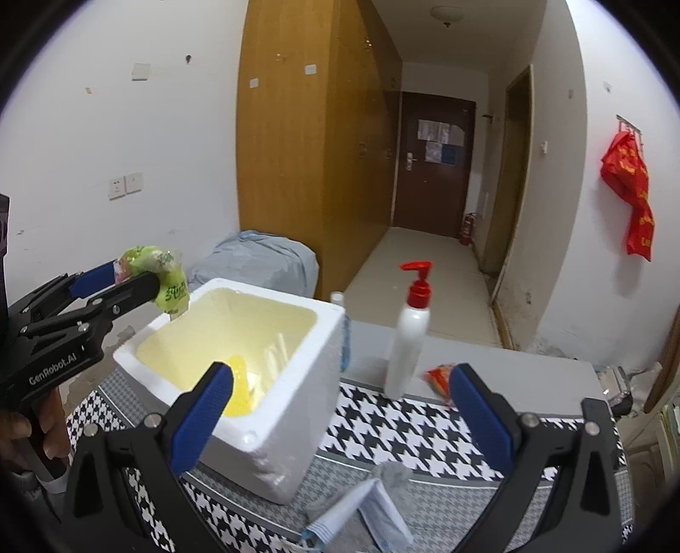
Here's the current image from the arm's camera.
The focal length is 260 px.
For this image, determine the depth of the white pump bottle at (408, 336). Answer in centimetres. 29.5cm
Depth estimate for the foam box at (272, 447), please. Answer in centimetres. 14.4cm
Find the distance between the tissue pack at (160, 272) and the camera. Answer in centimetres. 13.8cm
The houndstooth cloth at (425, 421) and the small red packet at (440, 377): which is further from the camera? The small red packet
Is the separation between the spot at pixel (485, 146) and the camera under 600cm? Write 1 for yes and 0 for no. 1
